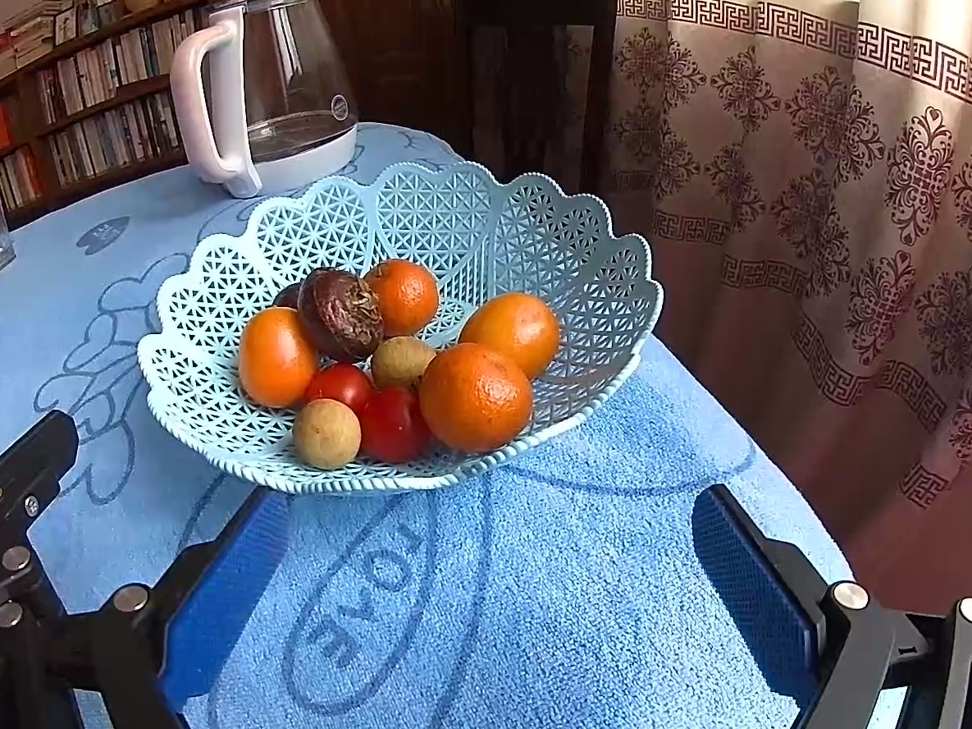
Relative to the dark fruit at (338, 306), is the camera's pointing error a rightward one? yes
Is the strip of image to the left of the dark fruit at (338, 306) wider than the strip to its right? no
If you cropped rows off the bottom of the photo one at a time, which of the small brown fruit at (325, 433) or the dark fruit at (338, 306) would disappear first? the small brown fruit
